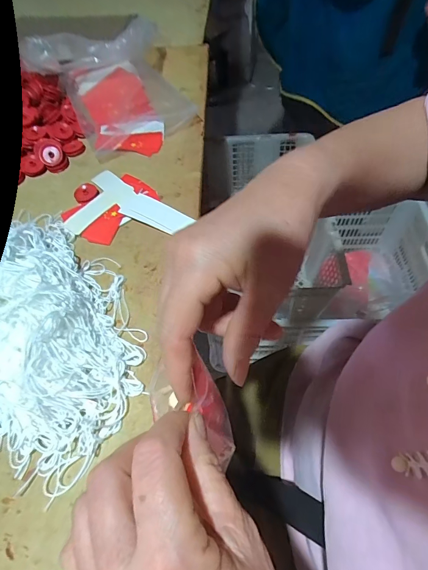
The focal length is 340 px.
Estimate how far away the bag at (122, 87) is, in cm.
48.2
